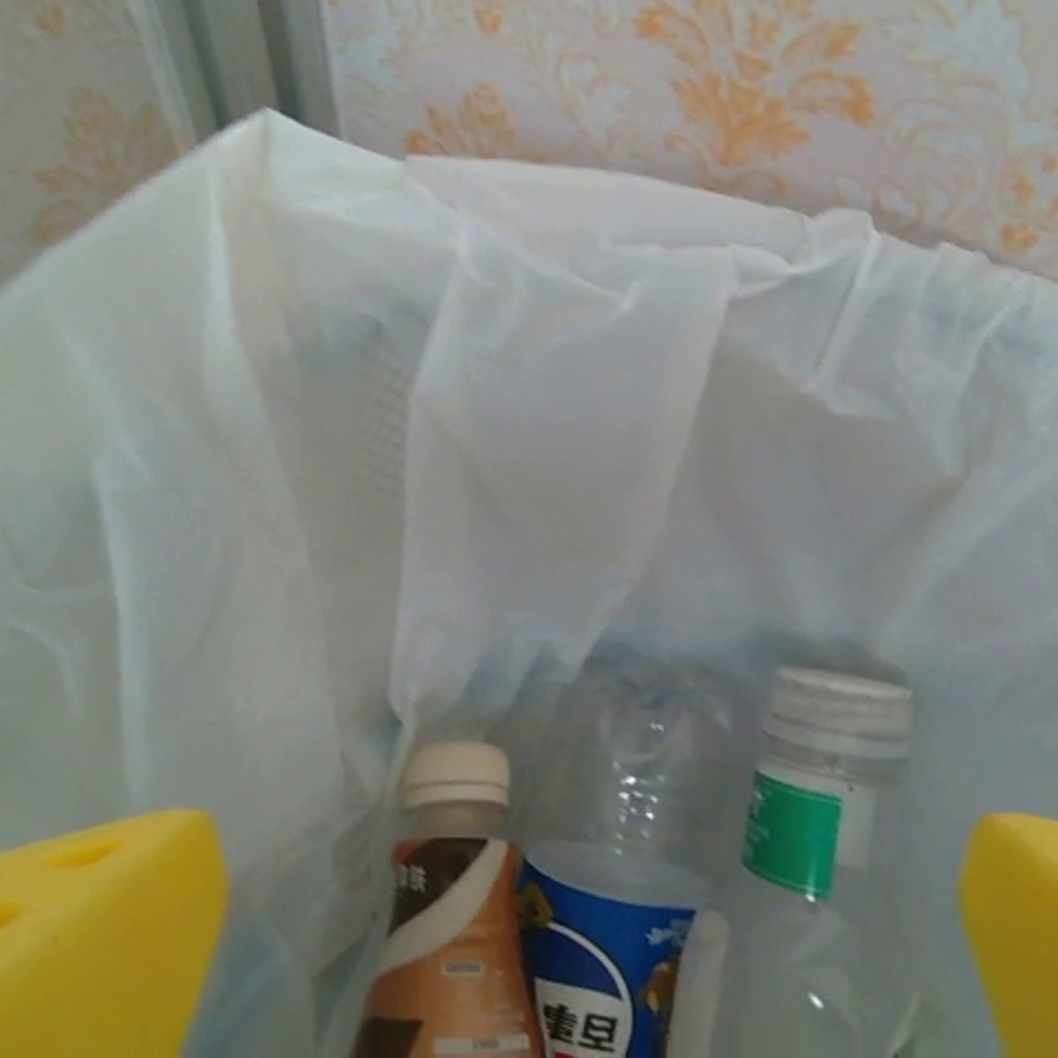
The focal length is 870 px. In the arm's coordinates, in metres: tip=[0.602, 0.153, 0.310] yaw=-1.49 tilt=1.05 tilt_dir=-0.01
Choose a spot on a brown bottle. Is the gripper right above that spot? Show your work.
Brown bottle: at (441, 915)
Where the gripper would land: (507, 1000)
Offset right in the picture: about -0.019 m
Offset up in the picture: about 0.021 m
Picture right, in the arm's axes = (cos(yaw), sin(yaw)) = (cos(-1.49), sin(-1.49)) = (0.081, -0.997)
Picture up, in the arm's axes = (-sin(yaw), cos(yaw)) = (0.997, 0.081)
Move = offset right * picture right + offset up * picture up = -0.019 * (0.081, -0.997) + 0.021 * (0.997, 0.081) = (0.019, 0.021) m
New position = tip + move = (0.602, 0.153) + (0.019, 0.021) = (0.621, 0.174) m
Distance to move = sqrt(0.019^2 + 0.021^2) = 0.028 m
Lined up (within 0.02 m)? 0.028 >= 0.02, so no
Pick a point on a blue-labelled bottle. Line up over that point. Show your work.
Blue-labelled bottle: at (613, 964)
Where the gripper would land: (507, 1000)
Offset right in the picture: about 0.031 m
Offset up in the picture: about 0.012 m
Picture right, in the arm's axes = (cos(yaw), sin(yaw)) = (cos(-1.49), sin(-1.49)) = (0.081, -0.997)
Picture up, in the arm's axes = (-sin(yaw), cos(yaw)) = (0.997, 0.081)
Move = offset right * picture right + offset up * picture up = 0.031 * (0.081, -0.997) + 0.012 * (0.997, 0.081) = (0.014, -0.030) m
New position = tip + move = (0.602, 0.153) + (0.014, -0.030) = (0.616, 0.123) m
Distance to move = sqrt(0.014^2 + (-0.030)^2) = 0.033 m
Lined up to begin with (within 0.02 m)? 0.033 >= 0.02, so no
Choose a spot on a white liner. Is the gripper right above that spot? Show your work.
White liner: at (547, 419)
Where the gripper would land: (507, 1000)
Offset right in the picture: about -0.004 m
Offset up in the picture: about 0.088 m
Picture right, in the arm's axes = (cos(yaw), sin(yaw)) = (cos(-1.49), sin(-1.49)) = (0.081, -0.997)
Picture up, in the arm's axes = (-sin(yaw), cos(yaw)) = (0.997, 0.081)
Move = offset right * picture right + offset up * picture up = -0.004 * (0.081, -0.997) + 0.088 * (0.997, 0.081) = (0.087, 0.011) m
New position = tip + move = (0.602, 0.153) + (0.087, 0.011) = (0.689, 0.164) m
Distance to move = sqrt(0.087^2 + 0.011^2) = 0.088 m
Lined up (within 0.02 m)? 0.088 >= 0.02, so no
